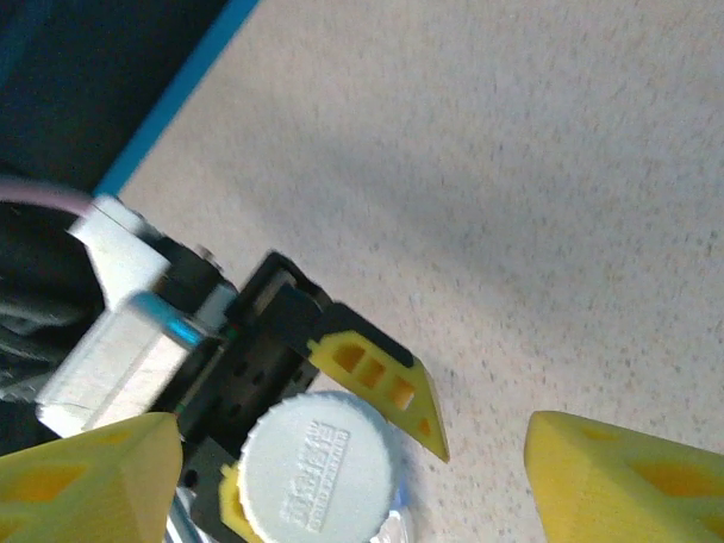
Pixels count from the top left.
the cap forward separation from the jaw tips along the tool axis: 12 millimetres
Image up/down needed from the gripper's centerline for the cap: down
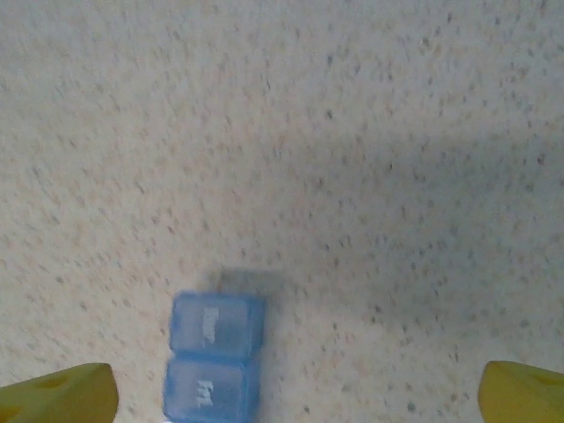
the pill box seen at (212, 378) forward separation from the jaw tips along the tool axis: 56 millimetres
